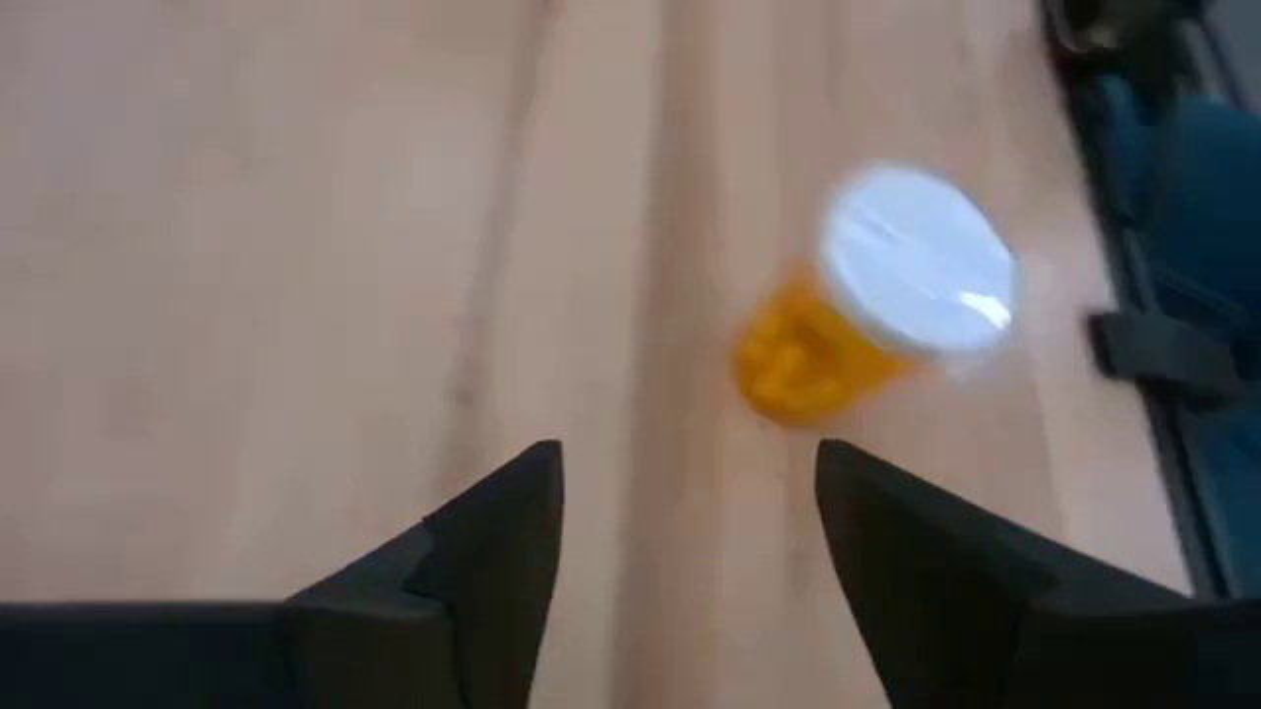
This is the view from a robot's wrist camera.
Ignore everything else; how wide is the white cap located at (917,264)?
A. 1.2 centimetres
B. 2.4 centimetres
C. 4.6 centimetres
C.
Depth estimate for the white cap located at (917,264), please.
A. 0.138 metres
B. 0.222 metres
A.
